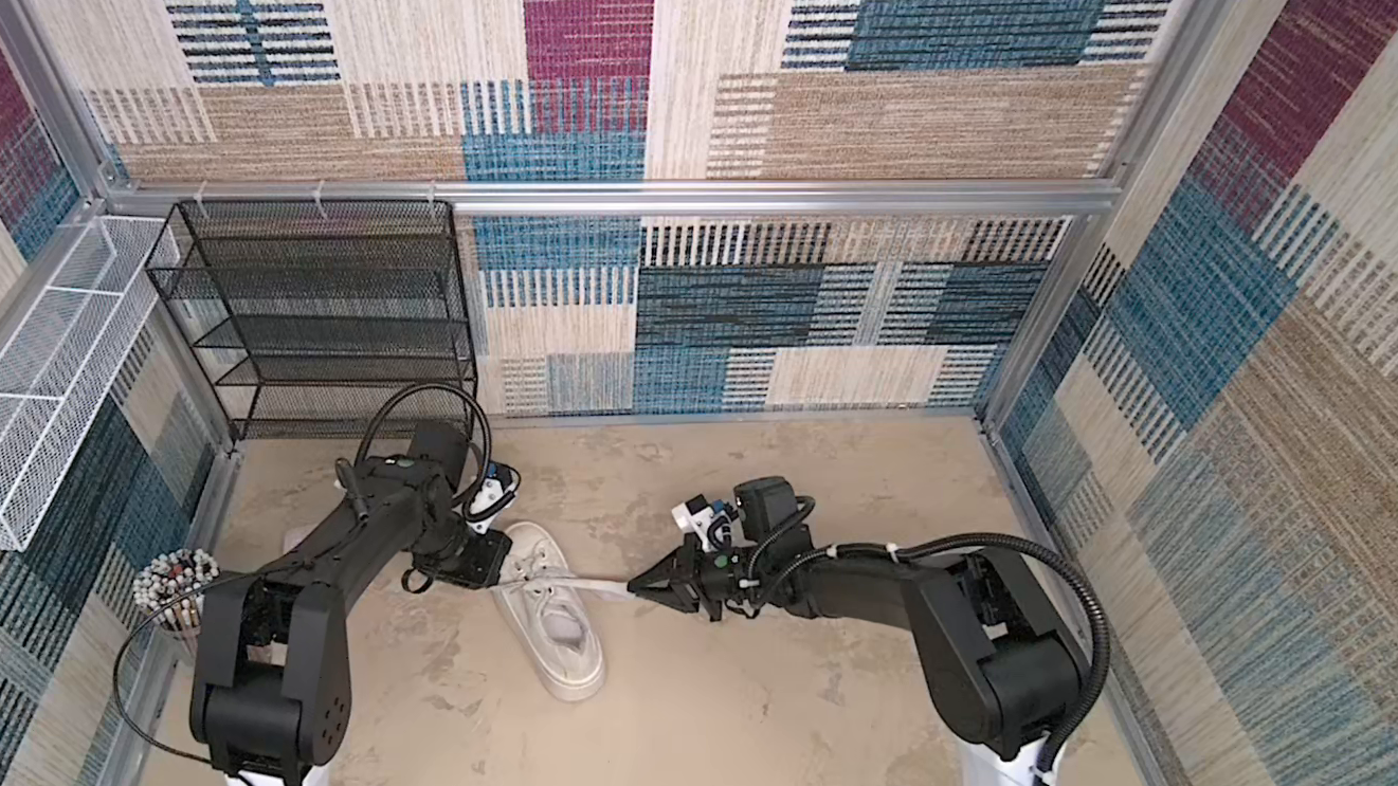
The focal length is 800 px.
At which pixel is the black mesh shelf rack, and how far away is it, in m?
(309, 321), 1.119 m
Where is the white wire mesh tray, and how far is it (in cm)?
(20, 431), 75.0 cm
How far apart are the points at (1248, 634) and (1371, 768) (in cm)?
15.2
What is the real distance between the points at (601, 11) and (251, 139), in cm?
41.6
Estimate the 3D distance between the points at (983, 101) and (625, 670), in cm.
76.7
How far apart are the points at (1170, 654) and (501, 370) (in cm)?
91.3
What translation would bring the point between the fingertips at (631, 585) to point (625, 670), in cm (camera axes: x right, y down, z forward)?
-0.6, 10.2, -0.1
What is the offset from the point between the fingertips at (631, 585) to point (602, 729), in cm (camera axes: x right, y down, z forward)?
-3.6, 16.2, -4.1
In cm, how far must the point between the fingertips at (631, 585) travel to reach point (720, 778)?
23.9
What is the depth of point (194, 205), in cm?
93.0
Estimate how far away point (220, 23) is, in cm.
81.4
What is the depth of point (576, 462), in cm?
117.3
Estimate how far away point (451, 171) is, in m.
0.95
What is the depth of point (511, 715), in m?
0.94
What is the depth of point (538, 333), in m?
1.14
